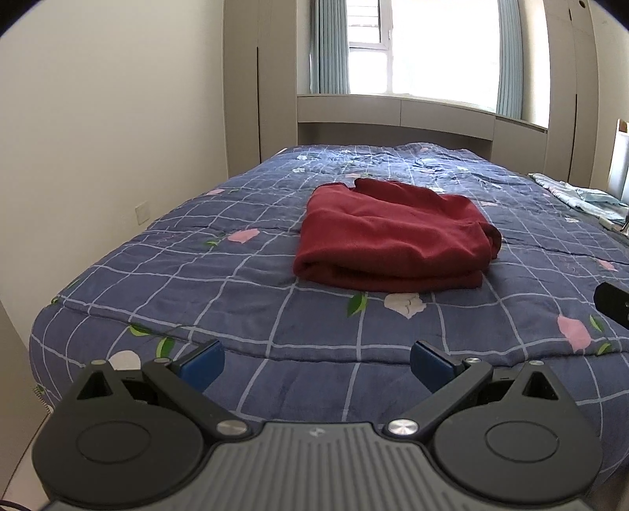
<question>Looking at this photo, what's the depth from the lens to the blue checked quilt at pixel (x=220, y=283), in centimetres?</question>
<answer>28.6 cm</answer>
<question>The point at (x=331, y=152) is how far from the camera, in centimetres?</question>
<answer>118.8 cm</answer>
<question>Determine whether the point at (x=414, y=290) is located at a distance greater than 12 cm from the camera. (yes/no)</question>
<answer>yes</answer>
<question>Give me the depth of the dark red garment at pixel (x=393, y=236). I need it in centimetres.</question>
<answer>30.2 cm</answer>
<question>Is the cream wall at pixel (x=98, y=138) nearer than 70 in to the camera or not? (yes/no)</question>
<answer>yes</answer>
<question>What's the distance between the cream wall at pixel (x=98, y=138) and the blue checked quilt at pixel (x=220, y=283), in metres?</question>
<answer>1.195 m</answer>
